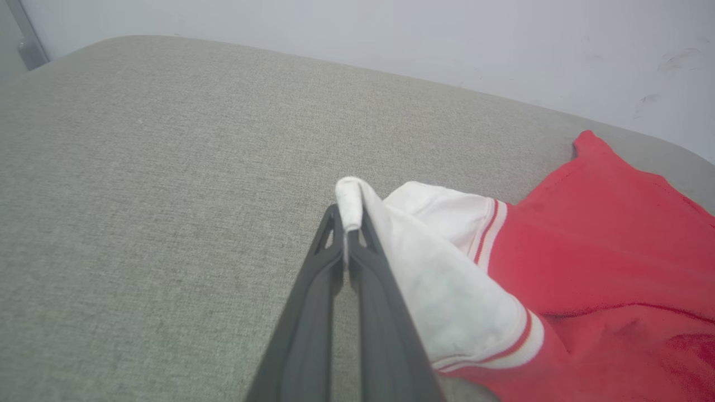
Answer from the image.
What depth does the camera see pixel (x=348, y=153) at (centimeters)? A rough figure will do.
Its depth is about 24 centimeters.

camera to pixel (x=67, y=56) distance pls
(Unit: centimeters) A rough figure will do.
31 centimeters.

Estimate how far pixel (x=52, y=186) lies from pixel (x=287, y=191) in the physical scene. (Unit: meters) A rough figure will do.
roughly 0.16 meters

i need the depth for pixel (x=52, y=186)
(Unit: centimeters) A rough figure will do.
17 centimeters, roughly.

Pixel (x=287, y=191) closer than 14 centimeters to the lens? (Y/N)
N

